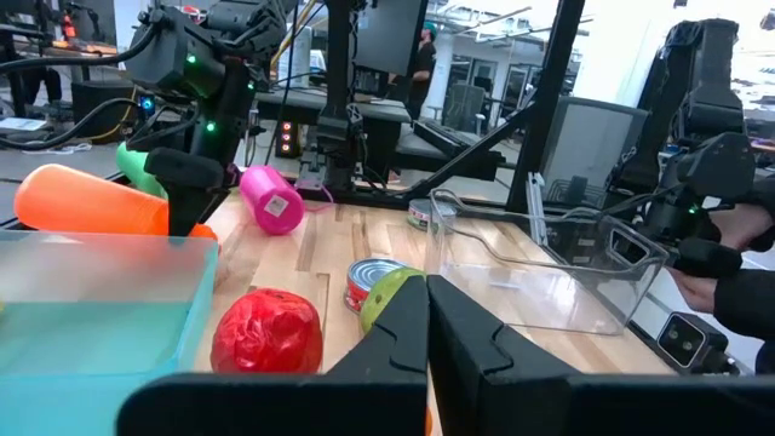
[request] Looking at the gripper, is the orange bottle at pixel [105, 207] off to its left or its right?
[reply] For the orange bottle at pixel [105, 207], it's left.
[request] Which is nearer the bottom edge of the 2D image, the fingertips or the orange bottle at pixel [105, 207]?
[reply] The fingertips are nearer the bottom of the 2D image than the orange bottle at pixel [105, 207].
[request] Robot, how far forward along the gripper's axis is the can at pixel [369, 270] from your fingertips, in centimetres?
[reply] Approximately 30.2 centimetres.
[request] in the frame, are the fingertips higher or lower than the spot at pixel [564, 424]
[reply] The fingertips are higher in the frame.
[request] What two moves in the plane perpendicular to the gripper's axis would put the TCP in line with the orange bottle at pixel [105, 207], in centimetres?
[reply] It's 29.0 centimetres to the left and 6.1 centimetres down in the gripper's frame.
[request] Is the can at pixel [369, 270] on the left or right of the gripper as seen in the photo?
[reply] The answer is left.
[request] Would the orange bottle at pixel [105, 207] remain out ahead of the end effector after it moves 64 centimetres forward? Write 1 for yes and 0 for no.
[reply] 0
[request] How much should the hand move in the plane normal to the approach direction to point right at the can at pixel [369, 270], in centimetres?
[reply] The sideways and vertical offset from the gripper's axis to the can at pixel [369, 270] is 3.5 centimetres to the left and 14.7 centimetres down.
